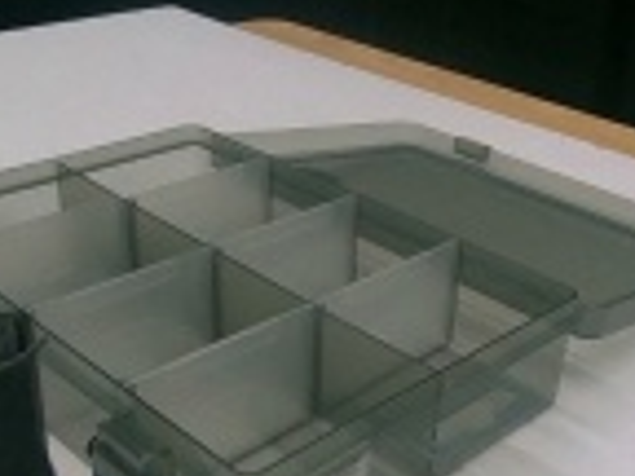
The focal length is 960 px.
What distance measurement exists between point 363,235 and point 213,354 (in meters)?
0.113

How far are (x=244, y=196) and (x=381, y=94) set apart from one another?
23.6cm

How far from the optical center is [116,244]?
0.348 m

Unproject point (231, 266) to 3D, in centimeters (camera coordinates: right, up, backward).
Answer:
(-2.6, -0.9, -30.5)

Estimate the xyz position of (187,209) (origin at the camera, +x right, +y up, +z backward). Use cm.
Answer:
(-4.7, 1.0, -36.1)

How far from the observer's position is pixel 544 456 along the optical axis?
11.05 inches

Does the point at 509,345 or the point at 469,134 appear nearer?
the point at 509,345

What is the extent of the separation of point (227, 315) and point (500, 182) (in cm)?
19.2

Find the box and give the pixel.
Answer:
(235, 306)

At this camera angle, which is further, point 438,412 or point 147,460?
point 438,412

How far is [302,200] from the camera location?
377mm

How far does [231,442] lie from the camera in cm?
26.8

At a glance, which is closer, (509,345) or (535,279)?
(509,345)

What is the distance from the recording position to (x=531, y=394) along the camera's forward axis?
0.944ft

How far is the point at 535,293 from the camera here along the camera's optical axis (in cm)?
29.8

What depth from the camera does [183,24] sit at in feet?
2.385

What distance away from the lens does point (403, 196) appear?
43.6 cm

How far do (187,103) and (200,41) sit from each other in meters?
0.131
